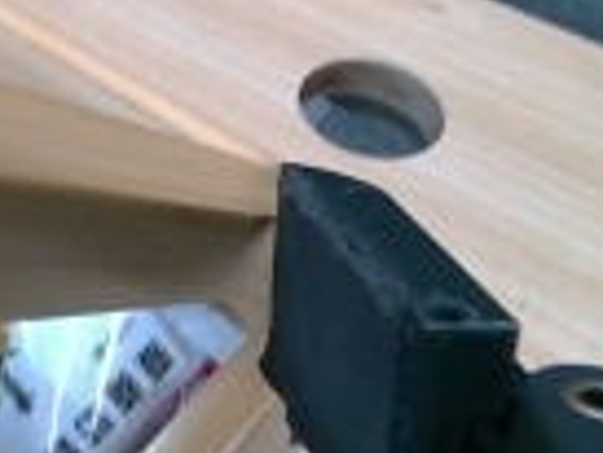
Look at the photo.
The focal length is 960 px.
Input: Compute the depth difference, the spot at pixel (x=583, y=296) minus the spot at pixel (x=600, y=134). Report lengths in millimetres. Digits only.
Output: -48
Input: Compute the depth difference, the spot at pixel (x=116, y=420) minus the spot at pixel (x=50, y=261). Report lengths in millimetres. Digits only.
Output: 119
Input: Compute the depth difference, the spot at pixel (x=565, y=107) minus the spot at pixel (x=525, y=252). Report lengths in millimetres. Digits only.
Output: 48
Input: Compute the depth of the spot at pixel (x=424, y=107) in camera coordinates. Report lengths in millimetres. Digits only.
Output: 354
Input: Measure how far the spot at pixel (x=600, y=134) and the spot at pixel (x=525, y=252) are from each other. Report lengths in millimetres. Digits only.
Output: 66
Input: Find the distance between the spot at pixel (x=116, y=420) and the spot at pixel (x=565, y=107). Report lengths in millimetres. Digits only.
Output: 228
